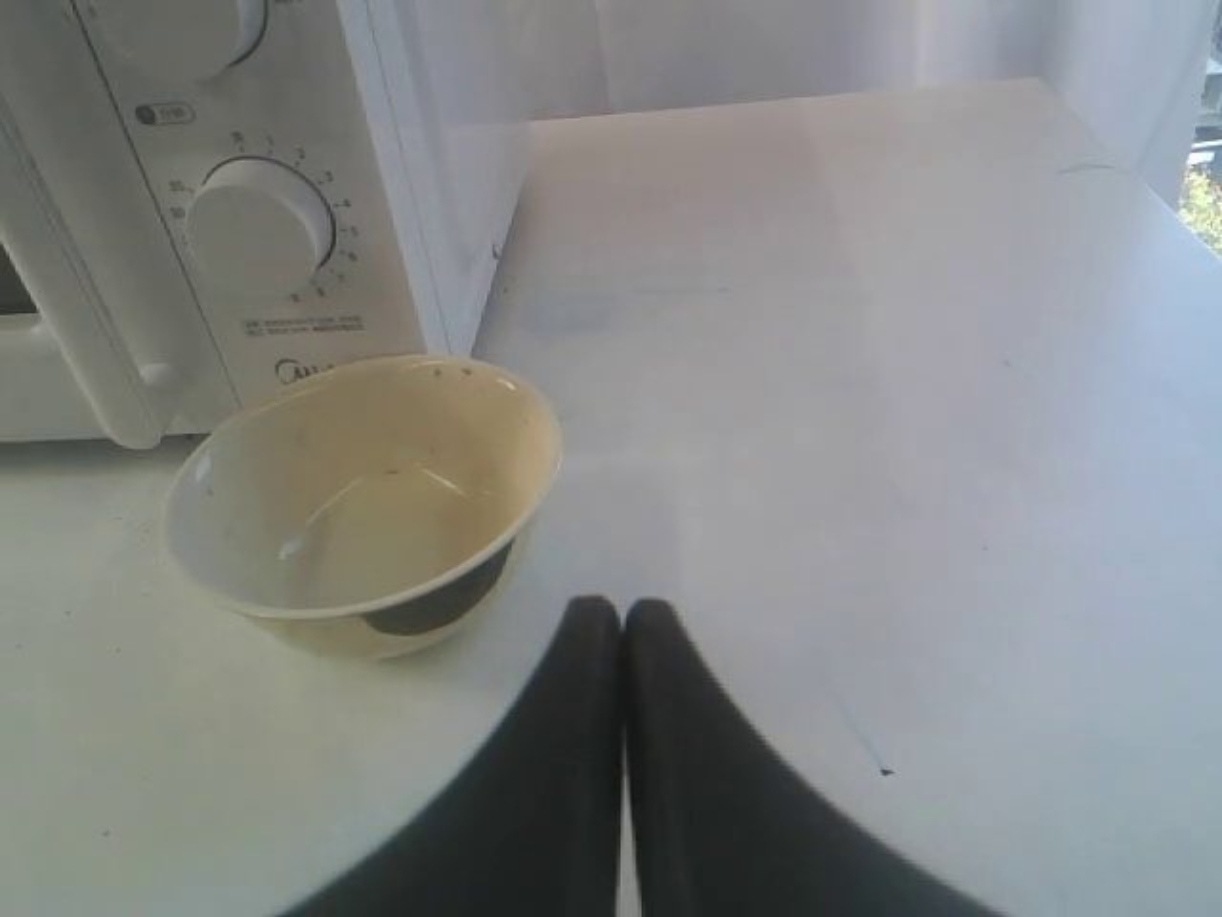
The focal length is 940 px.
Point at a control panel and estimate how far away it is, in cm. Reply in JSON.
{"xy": [289, 213], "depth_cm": 30.7}
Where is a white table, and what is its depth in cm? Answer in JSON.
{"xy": [917, 381], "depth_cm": 40.3}
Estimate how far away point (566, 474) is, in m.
0.373
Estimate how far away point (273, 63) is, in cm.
29.0
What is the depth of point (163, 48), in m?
0.275
